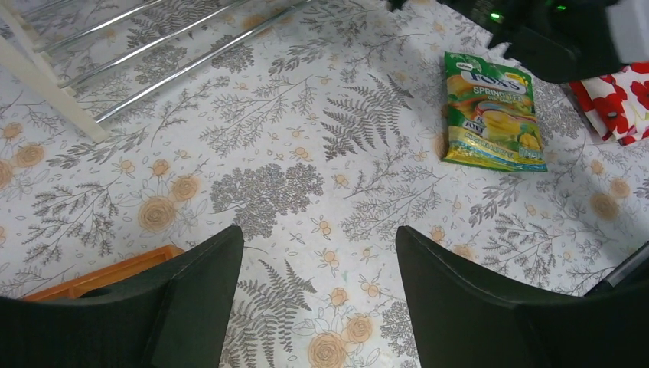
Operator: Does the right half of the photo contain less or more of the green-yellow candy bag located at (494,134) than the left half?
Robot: more
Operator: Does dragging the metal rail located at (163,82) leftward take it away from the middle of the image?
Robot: yes
